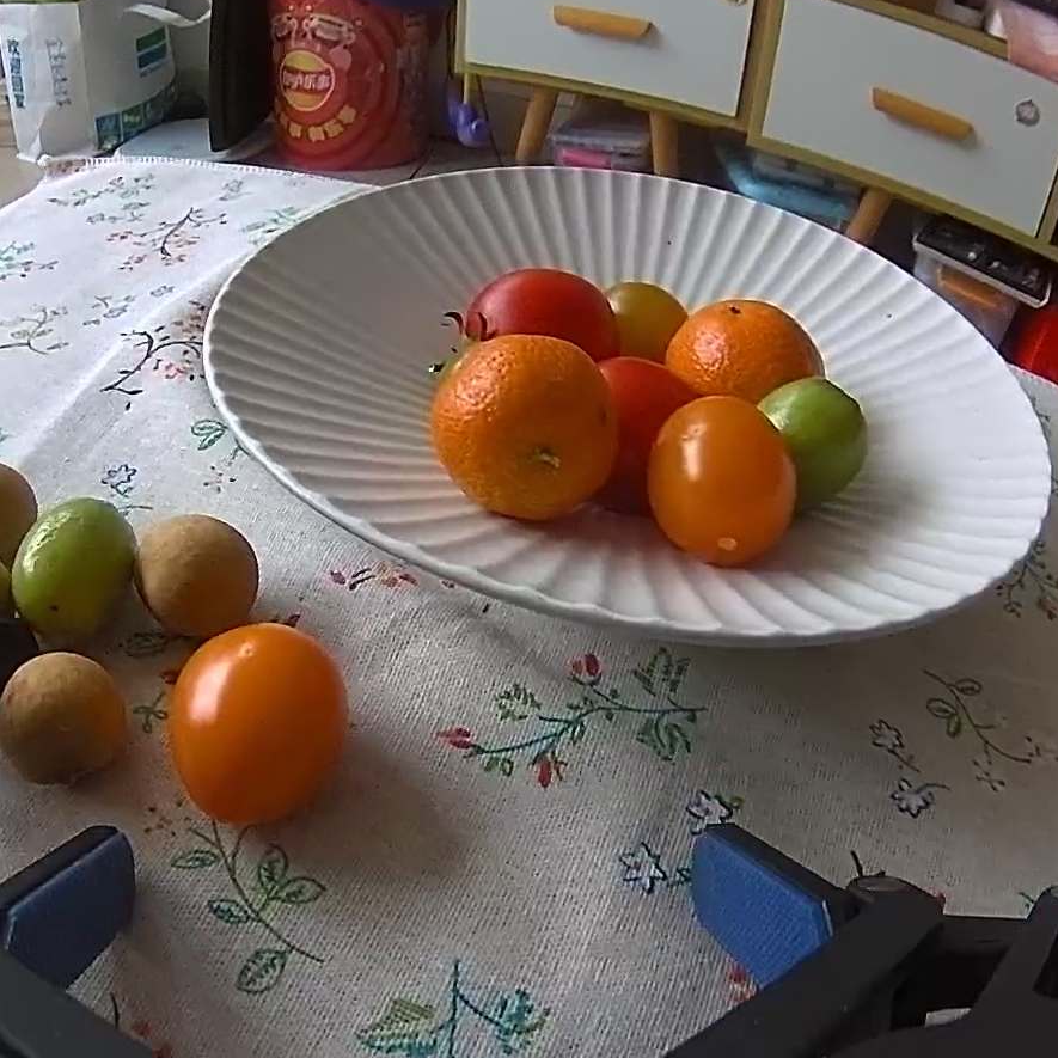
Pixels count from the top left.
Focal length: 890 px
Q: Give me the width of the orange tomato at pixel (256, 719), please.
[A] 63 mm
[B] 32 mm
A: [B] 32 mm
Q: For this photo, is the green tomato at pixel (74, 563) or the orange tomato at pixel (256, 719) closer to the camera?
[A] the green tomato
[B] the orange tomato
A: [B] the orange tomato
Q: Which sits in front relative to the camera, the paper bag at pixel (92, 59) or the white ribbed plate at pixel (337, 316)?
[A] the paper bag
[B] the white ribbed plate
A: [B] the white ribbed plate
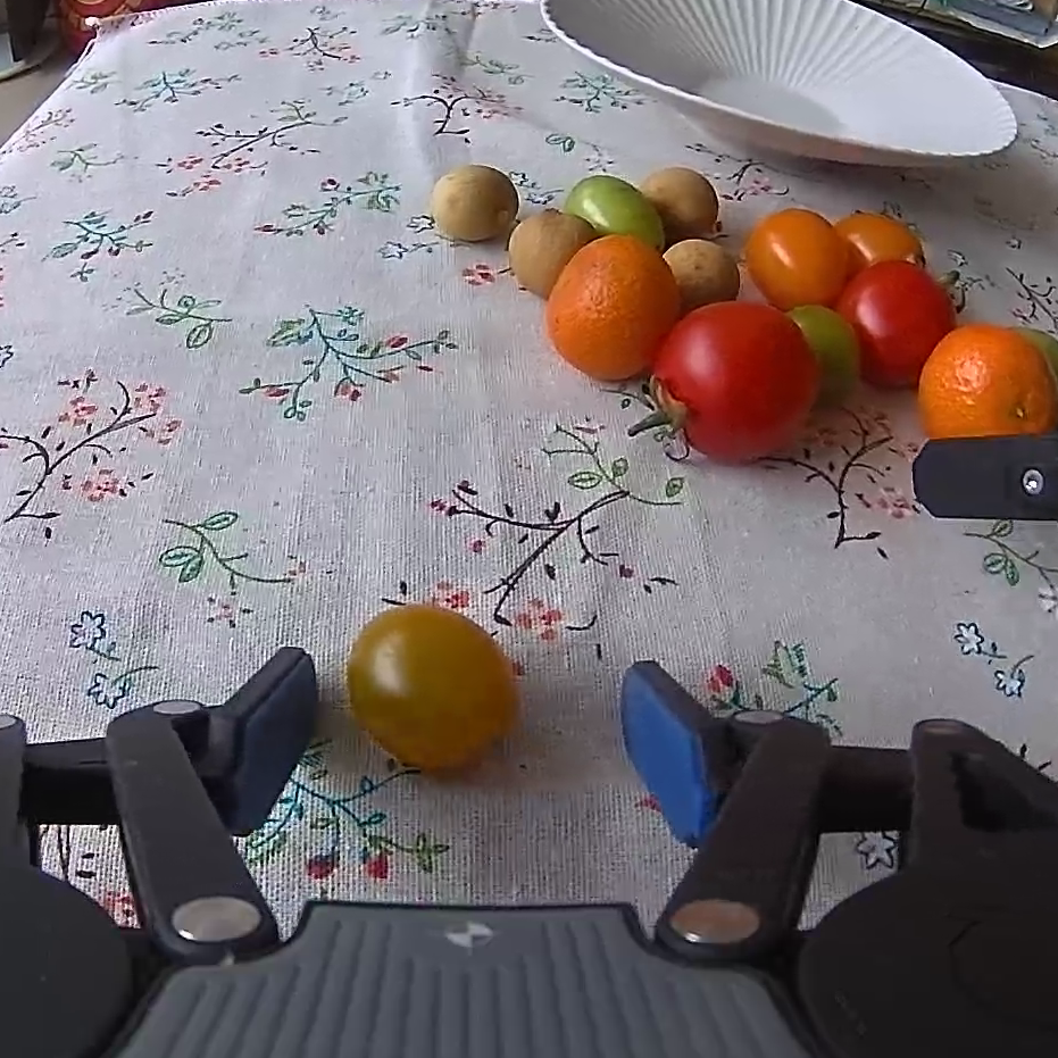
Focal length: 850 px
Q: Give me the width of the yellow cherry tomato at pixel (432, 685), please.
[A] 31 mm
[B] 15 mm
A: [A] 31 mm
